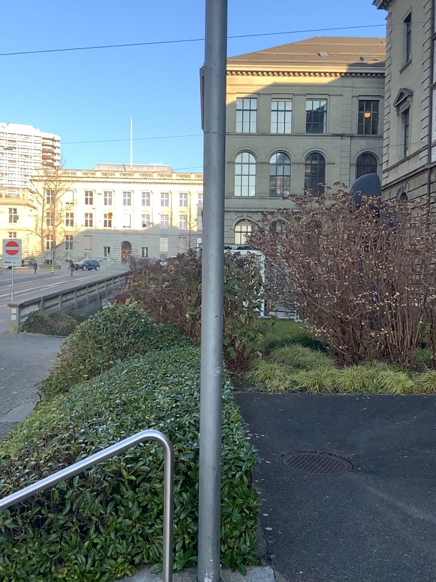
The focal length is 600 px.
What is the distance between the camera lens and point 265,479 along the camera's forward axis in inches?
193

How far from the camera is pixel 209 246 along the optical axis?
2.99 metres

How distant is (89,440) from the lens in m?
4.05

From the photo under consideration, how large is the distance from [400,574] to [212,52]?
2.93m

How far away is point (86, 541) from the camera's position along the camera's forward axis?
3413 mm

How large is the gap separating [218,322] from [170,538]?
131 centimetres

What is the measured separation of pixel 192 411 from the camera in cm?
437

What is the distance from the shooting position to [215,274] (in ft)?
9.75

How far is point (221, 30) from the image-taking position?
115 inches

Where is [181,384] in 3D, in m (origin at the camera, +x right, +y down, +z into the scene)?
(-0.30, 0.78, 5.00)

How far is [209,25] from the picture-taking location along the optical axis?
294cm

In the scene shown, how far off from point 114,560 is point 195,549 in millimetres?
530

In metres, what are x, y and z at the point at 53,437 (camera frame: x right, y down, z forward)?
(-1.17, 1.03, 4.23)

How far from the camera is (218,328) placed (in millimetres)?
3013

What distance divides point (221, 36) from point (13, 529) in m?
2.99

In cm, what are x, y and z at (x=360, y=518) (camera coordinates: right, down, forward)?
(97, 154, 406)
